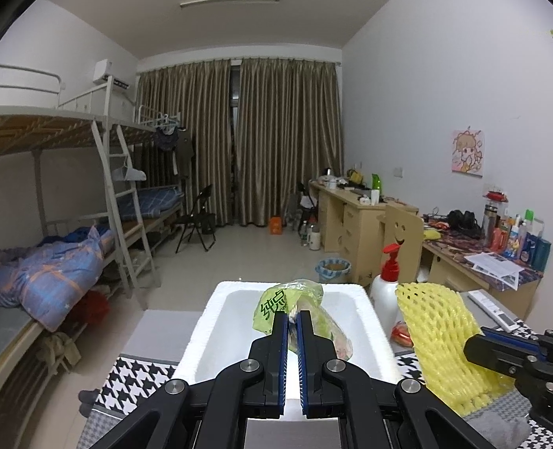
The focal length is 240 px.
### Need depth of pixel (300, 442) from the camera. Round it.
0.1 metres.

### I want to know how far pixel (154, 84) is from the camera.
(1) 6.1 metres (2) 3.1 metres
2

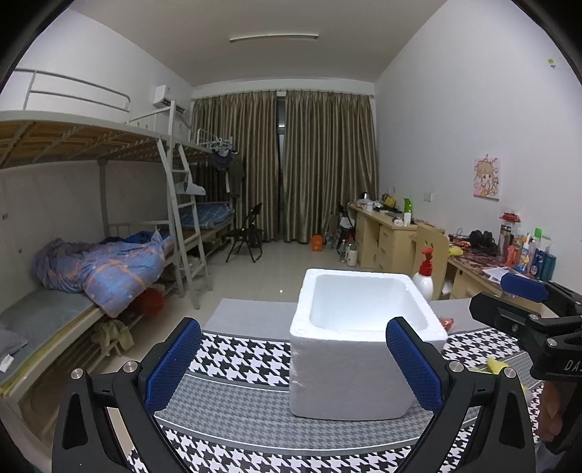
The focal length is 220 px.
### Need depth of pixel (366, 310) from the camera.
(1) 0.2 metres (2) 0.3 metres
2

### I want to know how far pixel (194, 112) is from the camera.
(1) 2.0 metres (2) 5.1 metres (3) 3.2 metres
3

